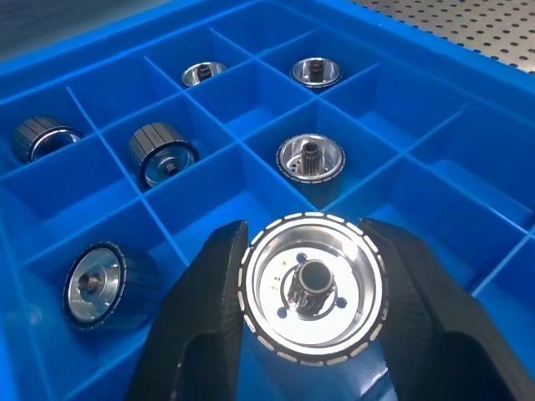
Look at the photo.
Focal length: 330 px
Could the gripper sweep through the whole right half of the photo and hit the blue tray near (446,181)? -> yes
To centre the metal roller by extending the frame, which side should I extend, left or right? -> left
